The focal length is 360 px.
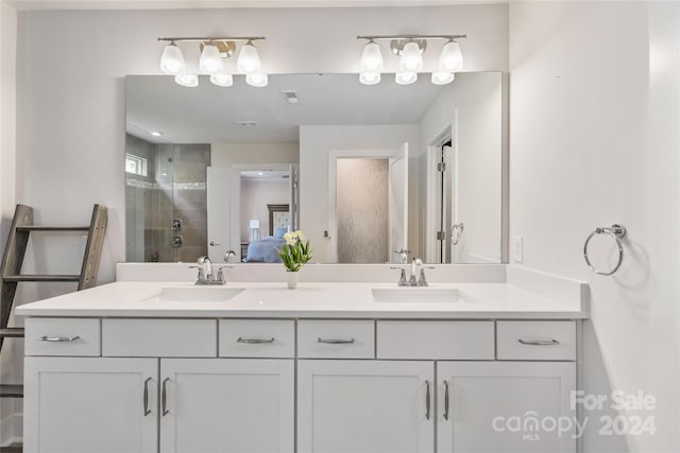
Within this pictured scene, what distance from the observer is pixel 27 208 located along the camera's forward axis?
6.26 ft

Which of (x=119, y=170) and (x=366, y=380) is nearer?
(x=366, y=380)

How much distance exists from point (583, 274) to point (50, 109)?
2.66m

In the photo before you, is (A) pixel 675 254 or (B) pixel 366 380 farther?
(B) pixel 366 380

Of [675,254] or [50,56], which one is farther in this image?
[50,56]

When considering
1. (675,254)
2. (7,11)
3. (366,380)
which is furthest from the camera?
(7,11)

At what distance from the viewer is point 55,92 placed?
1938mm

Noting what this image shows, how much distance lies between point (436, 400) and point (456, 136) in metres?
1.30

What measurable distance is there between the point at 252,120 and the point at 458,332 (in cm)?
151

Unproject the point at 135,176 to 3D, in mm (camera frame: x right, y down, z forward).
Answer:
(-1134, -277, 1975)

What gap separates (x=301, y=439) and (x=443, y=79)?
1.81 metres

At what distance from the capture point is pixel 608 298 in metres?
1.17

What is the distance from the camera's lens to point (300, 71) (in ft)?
6.35

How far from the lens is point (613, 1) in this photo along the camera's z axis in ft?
3.69

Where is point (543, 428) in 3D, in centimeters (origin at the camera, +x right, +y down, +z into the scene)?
(74, 74, 130)

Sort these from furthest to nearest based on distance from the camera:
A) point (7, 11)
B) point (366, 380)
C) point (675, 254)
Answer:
point (7, 11)
point (366, 380)
point (675, 254)

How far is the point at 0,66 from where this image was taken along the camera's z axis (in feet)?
6.02

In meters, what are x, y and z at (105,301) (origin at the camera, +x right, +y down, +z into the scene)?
(-0.96, 0.31, 1.46)

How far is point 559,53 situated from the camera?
1.41 metres

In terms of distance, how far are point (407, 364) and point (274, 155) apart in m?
1.28

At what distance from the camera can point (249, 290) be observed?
174cm

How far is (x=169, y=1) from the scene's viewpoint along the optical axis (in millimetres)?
1855

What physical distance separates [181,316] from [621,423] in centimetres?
153
